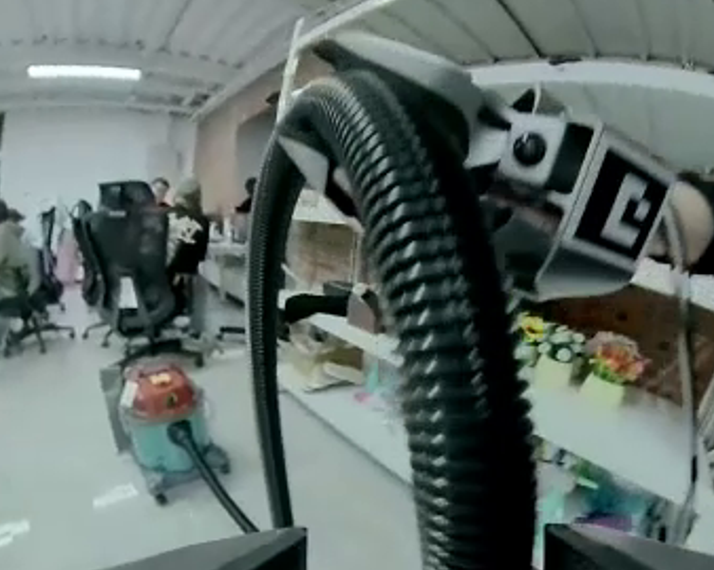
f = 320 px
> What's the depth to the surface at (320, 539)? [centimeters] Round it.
approx. 89 centimeters
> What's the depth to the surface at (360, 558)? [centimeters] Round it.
approx. 81 centimeters
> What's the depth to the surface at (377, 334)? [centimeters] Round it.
approx. 118 centimeters
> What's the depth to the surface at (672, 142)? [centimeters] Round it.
approx. 69 centimeters
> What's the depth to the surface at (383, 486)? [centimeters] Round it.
approx. 116 centimeters
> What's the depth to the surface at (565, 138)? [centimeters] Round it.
approx. 12 centimeters
